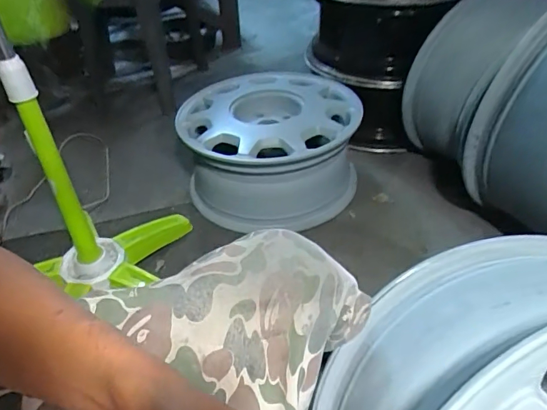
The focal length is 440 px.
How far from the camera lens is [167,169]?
1.298 m

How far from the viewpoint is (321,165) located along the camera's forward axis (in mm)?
938

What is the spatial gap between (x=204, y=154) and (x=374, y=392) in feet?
2.245

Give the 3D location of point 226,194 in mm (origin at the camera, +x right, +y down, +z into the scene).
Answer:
(-113, -26, 1057)

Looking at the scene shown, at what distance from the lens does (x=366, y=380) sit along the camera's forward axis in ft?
1.335

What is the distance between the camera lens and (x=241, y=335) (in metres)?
0.335

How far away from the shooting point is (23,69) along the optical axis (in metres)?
0.654

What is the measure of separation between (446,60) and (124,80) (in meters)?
1.590

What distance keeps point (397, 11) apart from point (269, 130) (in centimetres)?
38.3

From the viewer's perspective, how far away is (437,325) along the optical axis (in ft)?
1.244

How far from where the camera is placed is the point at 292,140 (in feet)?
3.114

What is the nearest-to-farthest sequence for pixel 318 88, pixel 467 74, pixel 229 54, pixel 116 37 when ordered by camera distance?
pixel 467 74
pixel 318 88
pixel 229 54
pixel 116 37

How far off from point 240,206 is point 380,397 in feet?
2.346

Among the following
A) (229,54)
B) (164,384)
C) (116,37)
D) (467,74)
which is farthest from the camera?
(116,37)

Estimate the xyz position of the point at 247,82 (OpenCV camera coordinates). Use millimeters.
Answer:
(-71, -336, 1204)

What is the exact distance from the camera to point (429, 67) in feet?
2.907

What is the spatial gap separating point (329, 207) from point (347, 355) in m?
0.589

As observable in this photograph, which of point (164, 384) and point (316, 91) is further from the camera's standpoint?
point (316, 91)

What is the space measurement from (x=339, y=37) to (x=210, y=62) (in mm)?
1294

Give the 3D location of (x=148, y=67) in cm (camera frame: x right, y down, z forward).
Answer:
(-54.1, -59.6, 188.0)

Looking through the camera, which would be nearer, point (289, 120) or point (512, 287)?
point (512, 287)

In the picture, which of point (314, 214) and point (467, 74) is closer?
point (467, 74)

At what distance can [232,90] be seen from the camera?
1190mm
